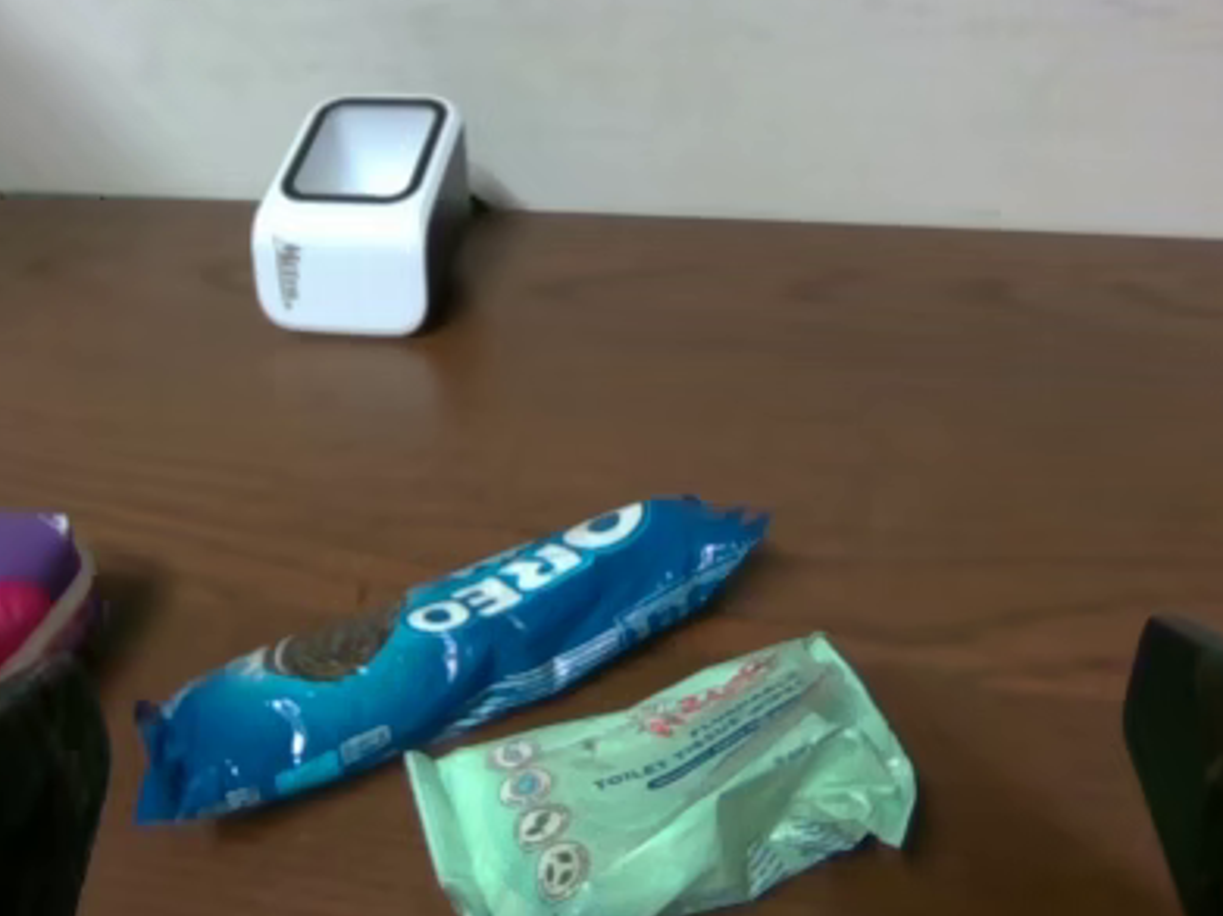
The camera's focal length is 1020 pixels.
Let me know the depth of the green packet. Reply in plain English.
The depth of the green packet is 23.5 centimeters.
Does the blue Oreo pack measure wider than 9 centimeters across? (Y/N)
N.
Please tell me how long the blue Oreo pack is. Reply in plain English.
End to end, the blue Oreo pack spans about 19.0 centimeters.
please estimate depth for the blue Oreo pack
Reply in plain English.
The camera is separated from the blue Oreo pack by 27.4 centimeters.
